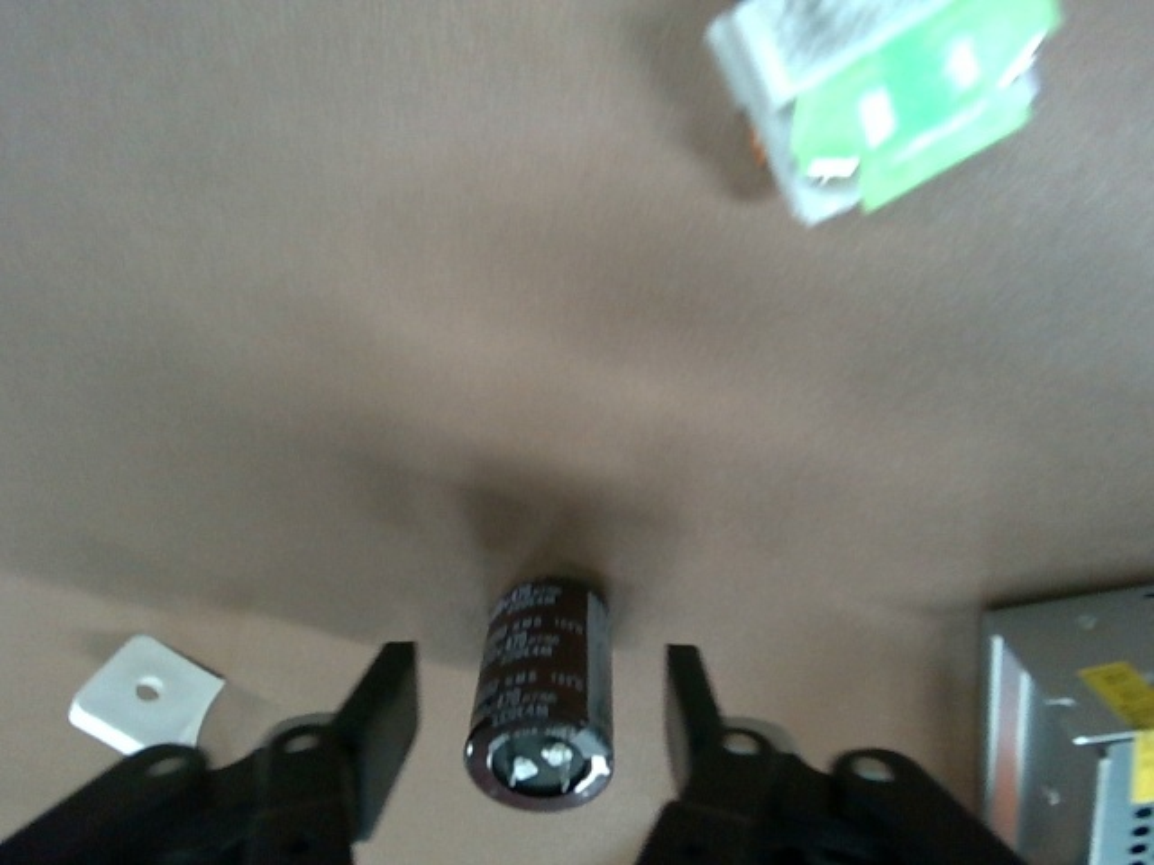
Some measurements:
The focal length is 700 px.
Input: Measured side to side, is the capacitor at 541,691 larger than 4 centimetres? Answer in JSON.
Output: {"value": false}
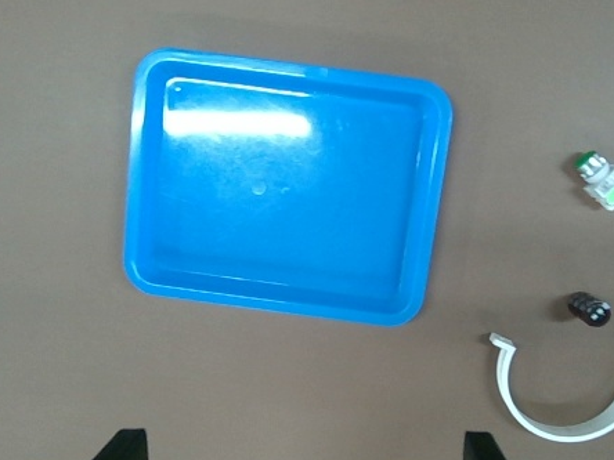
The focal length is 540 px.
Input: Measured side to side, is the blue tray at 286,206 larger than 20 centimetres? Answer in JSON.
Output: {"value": true}
